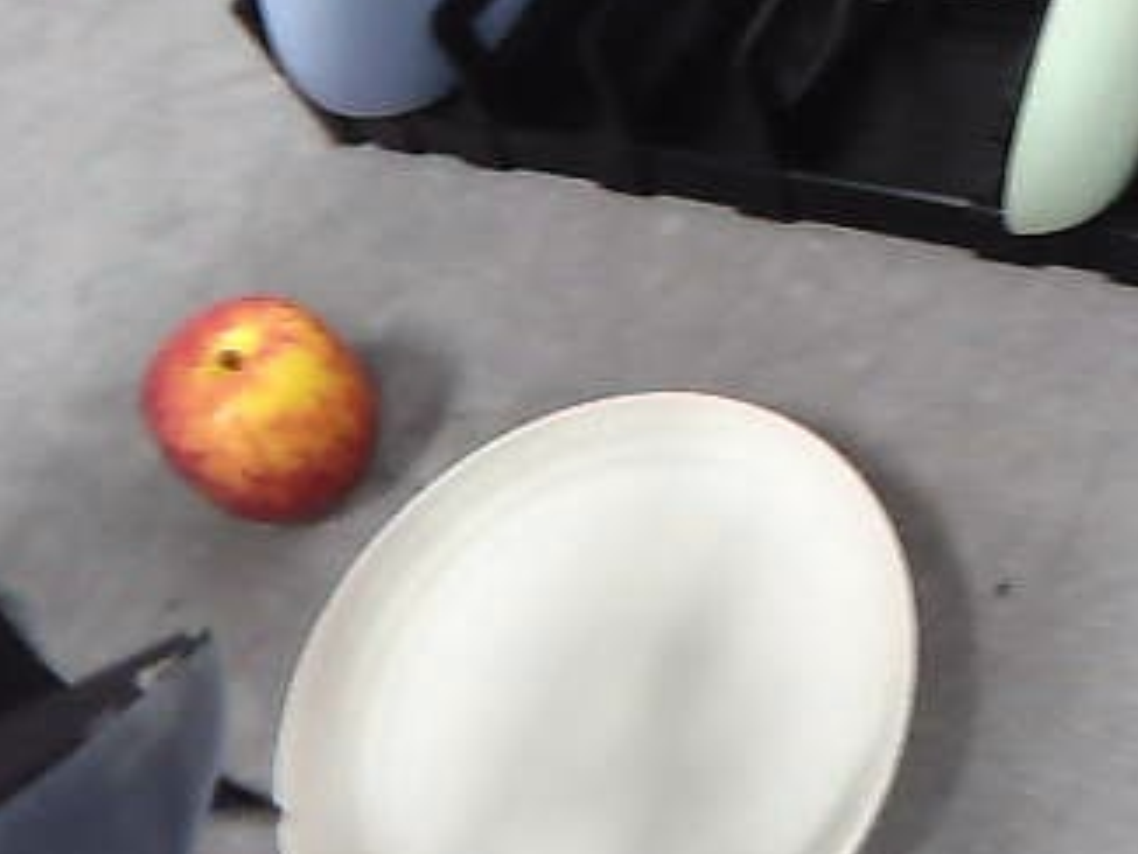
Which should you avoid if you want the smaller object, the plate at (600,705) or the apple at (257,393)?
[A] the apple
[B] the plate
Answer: B
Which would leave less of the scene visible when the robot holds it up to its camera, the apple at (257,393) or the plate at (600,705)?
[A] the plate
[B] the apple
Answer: A
